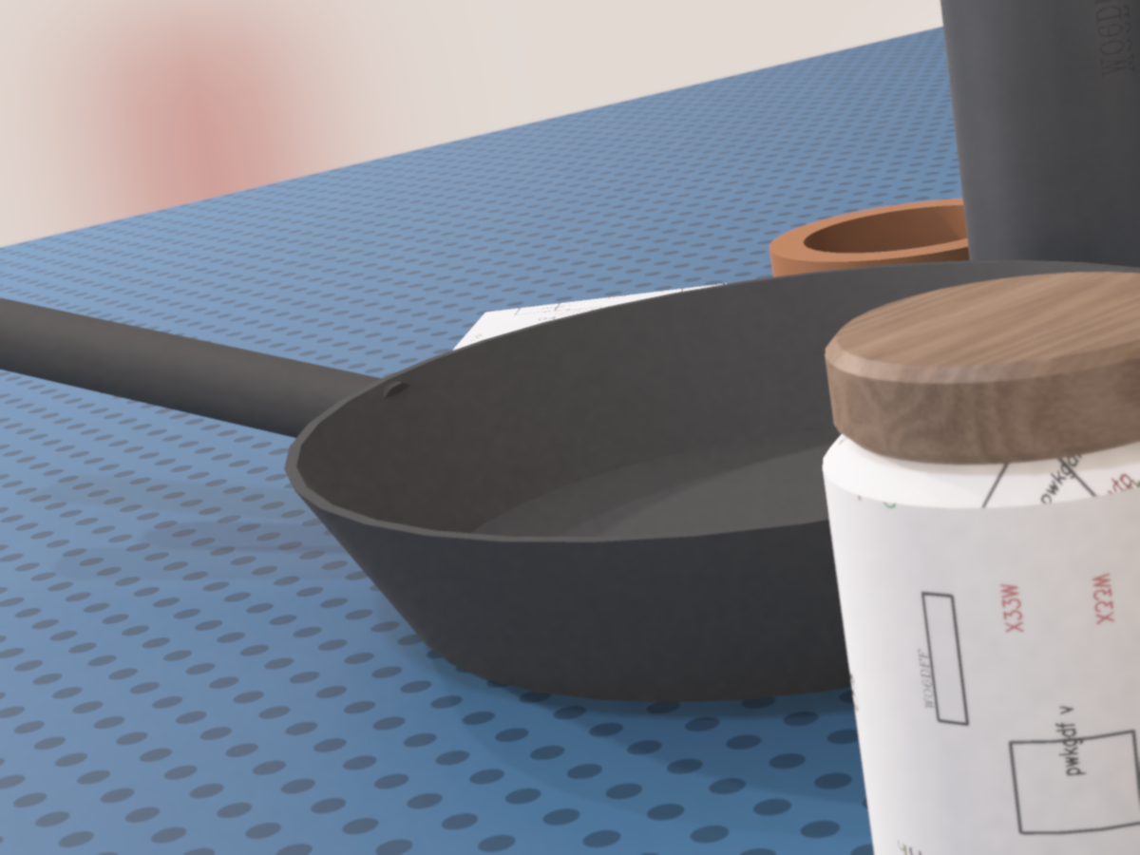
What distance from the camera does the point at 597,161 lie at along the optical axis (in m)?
1.28

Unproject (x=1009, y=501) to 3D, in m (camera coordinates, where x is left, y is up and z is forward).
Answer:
(-0.063, -0.011, 0.326)

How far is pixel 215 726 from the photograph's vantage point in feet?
1.68

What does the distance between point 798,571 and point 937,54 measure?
3.632 feet

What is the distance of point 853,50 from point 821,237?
0.79 metres

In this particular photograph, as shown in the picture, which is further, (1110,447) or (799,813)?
(799,813)

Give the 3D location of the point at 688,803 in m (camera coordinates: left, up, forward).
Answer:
(-0.023, -0.072, 0.434)

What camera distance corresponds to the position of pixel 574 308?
0.76 metres

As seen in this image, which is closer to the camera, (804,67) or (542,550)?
(542,550)

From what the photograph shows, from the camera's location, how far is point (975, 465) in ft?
1.08

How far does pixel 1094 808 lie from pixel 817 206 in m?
0.71

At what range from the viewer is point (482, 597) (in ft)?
1.58

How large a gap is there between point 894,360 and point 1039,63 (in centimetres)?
36.1

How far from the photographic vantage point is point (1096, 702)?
331 mm

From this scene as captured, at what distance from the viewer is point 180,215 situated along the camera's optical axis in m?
1.33

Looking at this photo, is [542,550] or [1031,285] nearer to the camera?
[1031,285]

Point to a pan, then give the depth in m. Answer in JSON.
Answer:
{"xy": [566, 463], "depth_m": 0.644}

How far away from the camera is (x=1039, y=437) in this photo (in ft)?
1.06
